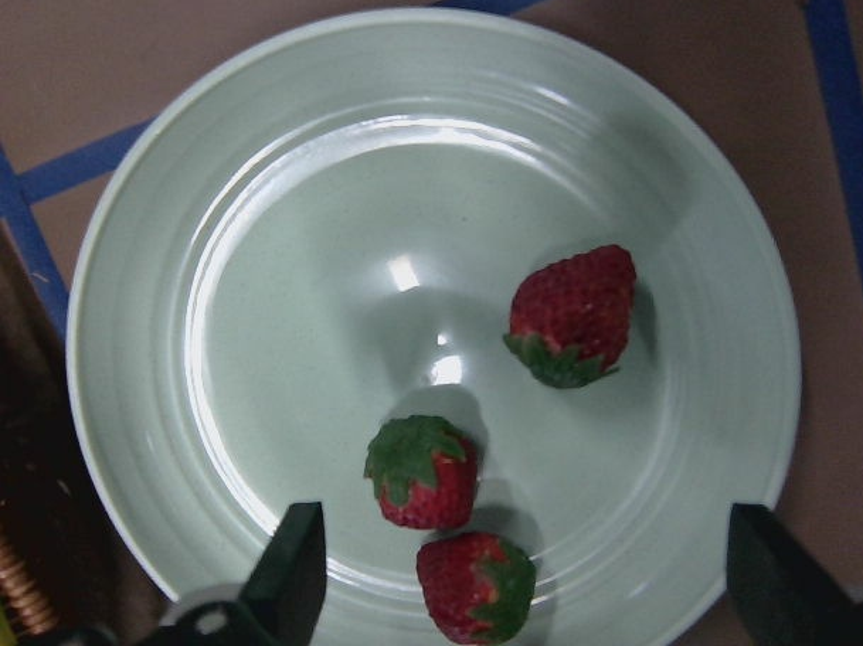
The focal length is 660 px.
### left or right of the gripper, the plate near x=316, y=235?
left

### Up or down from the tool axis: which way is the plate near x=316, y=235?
up

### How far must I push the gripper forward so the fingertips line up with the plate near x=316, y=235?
4.0 centimetres

